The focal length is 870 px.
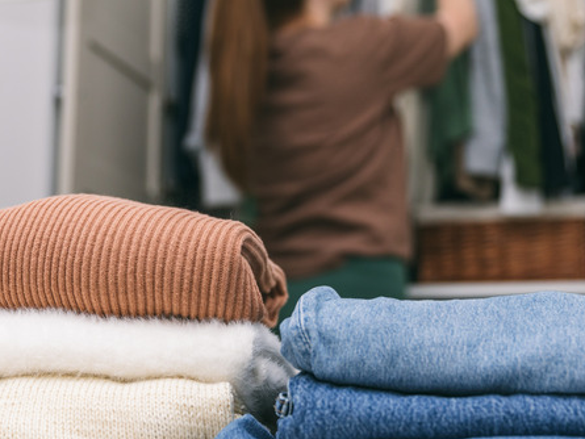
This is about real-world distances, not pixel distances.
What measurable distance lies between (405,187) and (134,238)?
4.05ft

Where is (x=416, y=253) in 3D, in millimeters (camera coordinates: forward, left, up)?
(2089, -299, -81)

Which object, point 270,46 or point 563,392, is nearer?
point 563,392

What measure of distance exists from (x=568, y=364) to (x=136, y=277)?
297 mm

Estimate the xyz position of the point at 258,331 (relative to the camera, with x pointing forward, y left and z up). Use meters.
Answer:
(0.64, 0.03, -0.08)

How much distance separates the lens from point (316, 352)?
530mm

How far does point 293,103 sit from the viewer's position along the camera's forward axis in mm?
1770

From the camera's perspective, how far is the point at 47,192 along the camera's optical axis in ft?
5.61

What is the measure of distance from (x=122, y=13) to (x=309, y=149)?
0.58 m

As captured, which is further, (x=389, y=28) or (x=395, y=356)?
(x=389, y=28)

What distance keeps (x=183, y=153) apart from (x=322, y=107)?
1.60 feet

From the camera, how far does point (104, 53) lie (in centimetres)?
186

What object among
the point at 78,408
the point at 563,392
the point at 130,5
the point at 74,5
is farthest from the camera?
the point at 130,5

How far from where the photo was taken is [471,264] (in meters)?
2.02

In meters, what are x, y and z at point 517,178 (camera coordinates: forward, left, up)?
(1.86, -0.48, 0.09)

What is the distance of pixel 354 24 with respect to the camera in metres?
1.73

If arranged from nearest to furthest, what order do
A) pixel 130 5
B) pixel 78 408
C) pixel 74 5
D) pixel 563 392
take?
pixel 563 392 < pixel 78 408 < pixel 74 5 < pixel 130 5

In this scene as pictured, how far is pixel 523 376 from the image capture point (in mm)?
501

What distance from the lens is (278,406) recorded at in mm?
554

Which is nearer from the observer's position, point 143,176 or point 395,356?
point 395,356

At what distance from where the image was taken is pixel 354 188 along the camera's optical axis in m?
1.72

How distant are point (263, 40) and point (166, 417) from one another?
1258 mm

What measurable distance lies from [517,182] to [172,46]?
3.06 ft
